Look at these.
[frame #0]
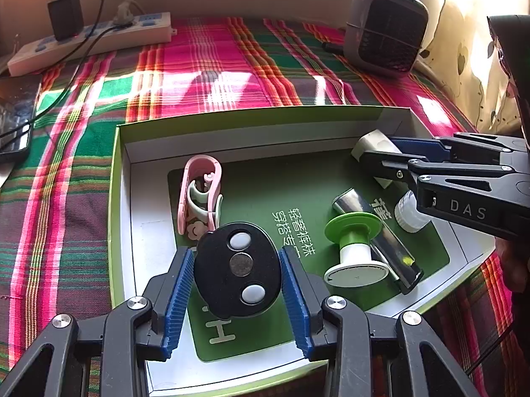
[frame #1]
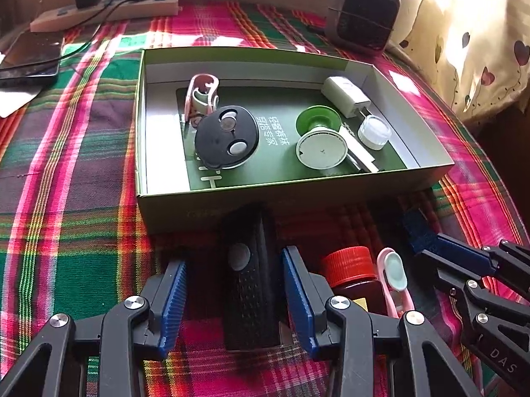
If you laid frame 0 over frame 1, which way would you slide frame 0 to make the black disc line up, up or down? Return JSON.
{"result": "up"}
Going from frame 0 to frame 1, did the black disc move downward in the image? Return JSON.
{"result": "no"}
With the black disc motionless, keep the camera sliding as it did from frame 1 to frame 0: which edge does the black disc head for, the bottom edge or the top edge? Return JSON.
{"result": "the bottom edge"}
